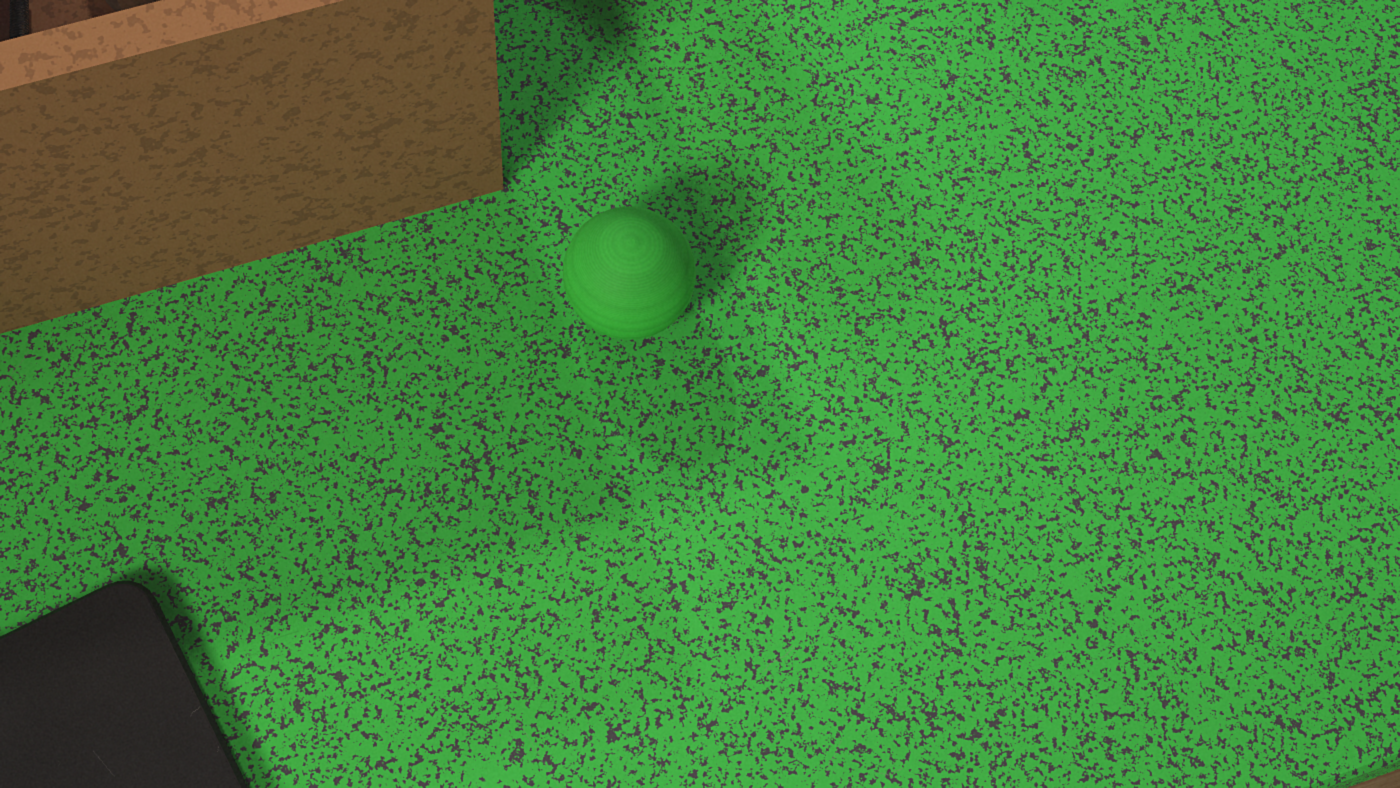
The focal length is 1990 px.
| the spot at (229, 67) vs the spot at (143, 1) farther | The spot at (143, 1) |
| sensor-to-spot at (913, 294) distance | 62 cm |
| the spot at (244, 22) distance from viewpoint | 50 cm |
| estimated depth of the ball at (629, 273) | 57 cm |
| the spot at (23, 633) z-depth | 55 cm |
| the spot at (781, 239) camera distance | 63 cm |
